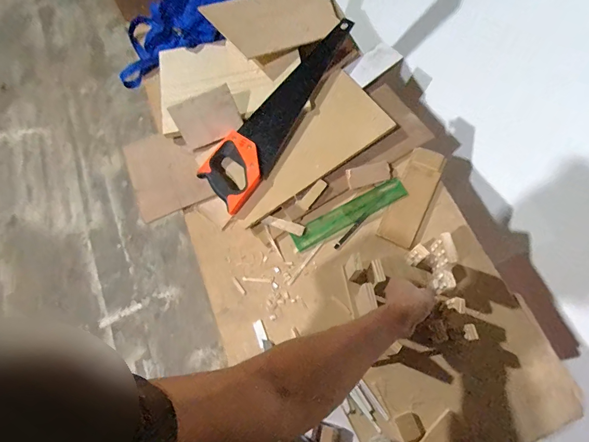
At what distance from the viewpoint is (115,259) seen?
5.017 ft

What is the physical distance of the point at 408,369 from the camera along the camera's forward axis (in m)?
0.615

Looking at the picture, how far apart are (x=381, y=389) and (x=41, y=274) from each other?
5.129 feet

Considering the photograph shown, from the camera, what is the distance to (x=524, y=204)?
91.8 cm

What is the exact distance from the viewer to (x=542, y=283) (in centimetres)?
91.2

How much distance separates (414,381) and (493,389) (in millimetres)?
130

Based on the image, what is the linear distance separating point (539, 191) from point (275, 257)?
2.361 feet

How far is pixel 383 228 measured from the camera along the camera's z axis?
692 mm

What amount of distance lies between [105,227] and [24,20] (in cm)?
88.0

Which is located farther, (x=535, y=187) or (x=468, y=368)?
(x=535, y=187)

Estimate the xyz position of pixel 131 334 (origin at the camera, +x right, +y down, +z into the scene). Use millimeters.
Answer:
(-648, 451, 1422)

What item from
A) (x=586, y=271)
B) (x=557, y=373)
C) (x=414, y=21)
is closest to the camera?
(x=557, y=373)

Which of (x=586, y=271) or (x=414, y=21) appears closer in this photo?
(x=586, y=271)

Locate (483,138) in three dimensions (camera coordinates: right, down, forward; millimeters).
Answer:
(556, -242, 1015)

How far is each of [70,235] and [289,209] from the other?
4.142ft

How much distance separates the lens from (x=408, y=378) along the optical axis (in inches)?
23.97

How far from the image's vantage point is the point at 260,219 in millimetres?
703

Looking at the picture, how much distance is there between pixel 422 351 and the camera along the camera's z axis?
617 mm

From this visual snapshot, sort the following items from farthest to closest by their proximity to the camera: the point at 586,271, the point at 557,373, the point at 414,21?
the point at 414,21 > the point at 586,271 > the point at 557,373

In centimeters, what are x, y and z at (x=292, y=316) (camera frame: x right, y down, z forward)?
(-0.3, 17.8, 65.7)

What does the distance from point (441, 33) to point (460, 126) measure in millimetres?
291

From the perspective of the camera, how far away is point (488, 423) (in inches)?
22.46

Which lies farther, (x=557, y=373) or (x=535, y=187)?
(x=535, y=187)
